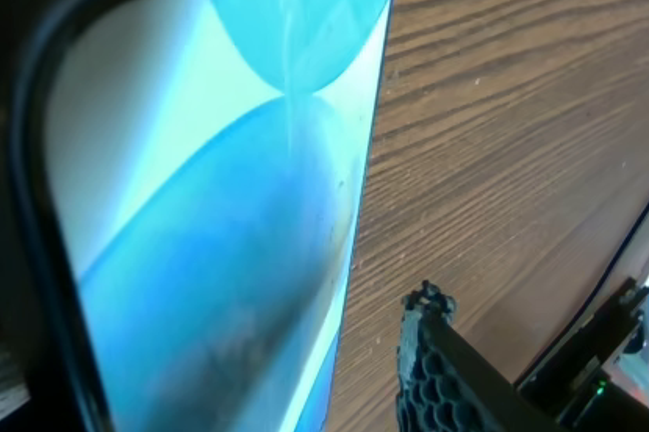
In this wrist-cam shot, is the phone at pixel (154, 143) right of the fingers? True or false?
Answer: false
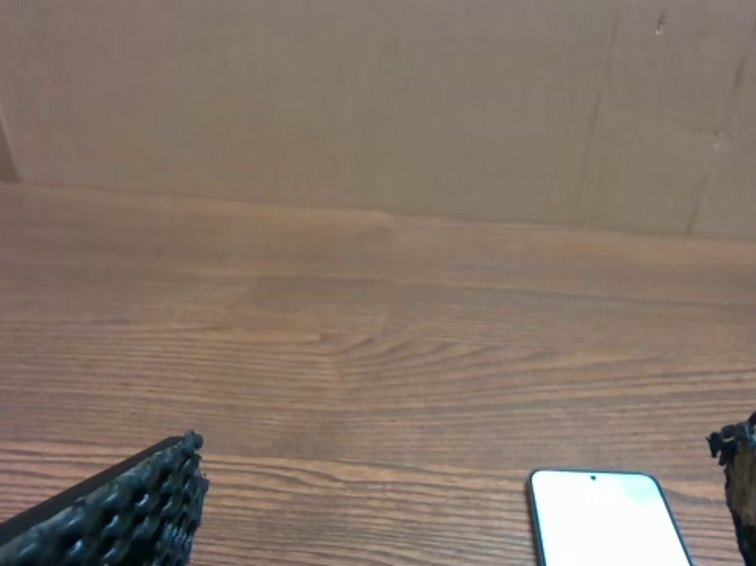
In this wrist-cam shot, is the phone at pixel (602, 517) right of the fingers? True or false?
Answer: true
